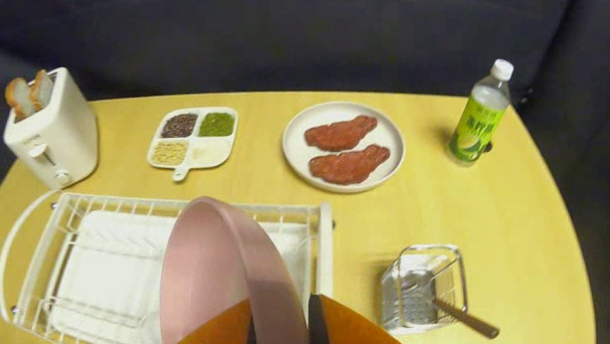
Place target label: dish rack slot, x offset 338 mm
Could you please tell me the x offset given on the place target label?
338 mm

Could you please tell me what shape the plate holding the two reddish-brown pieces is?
The plate is round.

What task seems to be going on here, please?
The gripper seems to be placing a pink plate-like item into the dish rack or taking it out.

Which is further into the scene, the white toaster @ [51, 130] or the point at [531, 99]?
The point at [531, 99].

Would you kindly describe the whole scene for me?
A light wooden table holds a white toaster with bread, a divided white dish, a plate with two pieces that look like meat, a bottle with a green label, a white dish rack and a small wire basket with a utensil in it. In the foreground, a gripper with orange parts is holding a pink round item over the rack. The background behind the table is dark.

